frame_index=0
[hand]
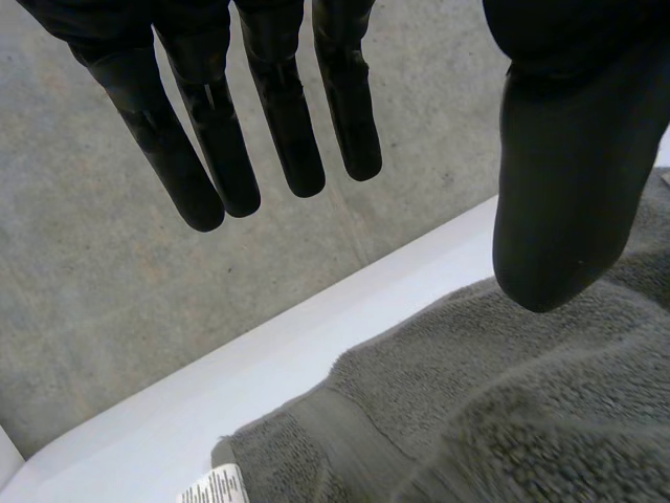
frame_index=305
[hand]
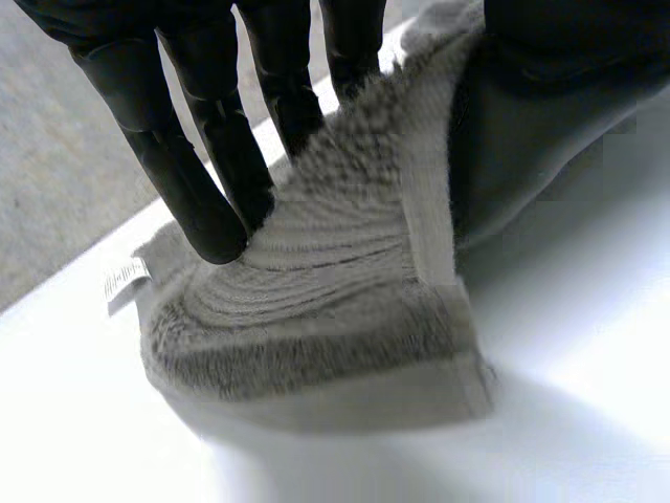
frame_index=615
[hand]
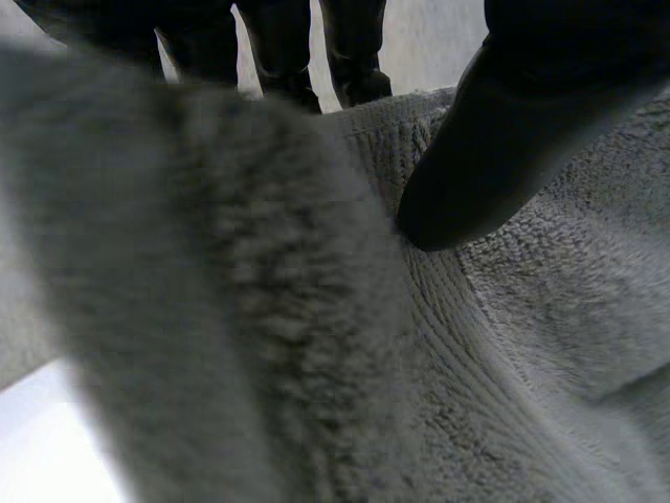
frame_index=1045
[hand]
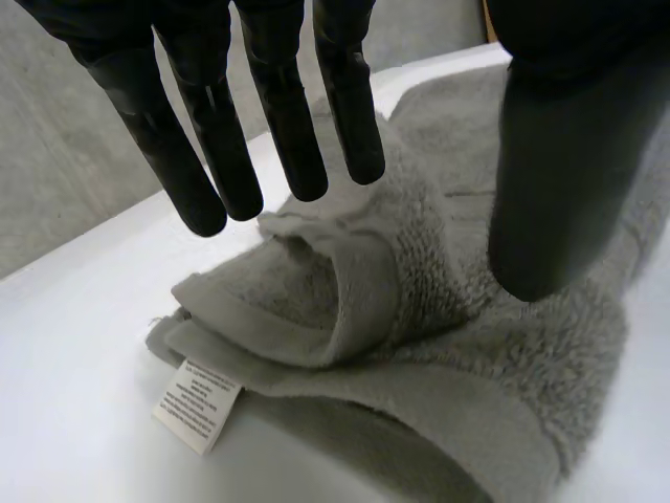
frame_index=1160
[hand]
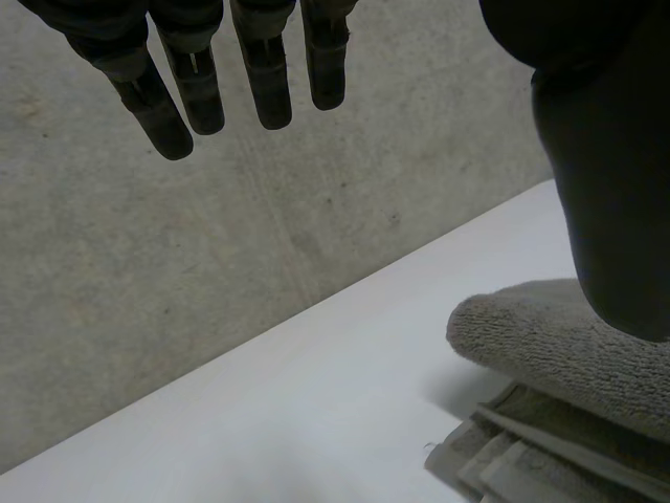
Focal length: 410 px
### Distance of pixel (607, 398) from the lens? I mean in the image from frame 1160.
212 mm

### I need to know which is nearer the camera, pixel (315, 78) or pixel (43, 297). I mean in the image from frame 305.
pixel (43, 297)

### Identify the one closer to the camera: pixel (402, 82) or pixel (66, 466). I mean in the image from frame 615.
pixel (66, 466)

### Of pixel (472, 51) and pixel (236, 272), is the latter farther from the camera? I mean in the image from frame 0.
no

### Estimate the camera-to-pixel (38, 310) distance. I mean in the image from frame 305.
444 mm

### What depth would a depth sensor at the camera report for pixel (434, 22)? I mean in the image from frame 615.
982 mm

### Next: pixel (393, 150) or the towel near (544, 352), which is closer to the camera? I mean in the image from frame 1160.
the towel near (544, 352)

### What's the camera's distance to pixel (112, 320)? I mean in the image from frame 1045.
306 mm

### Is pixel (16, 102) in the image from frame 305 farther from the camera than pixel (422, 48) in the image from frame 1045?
no

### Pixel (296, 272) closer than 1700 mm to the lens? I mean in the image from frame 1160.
yes

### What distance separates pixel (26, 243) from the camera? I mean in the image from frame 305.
550 mm

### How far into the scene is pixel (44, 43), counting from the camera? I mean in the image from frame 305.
540 mm

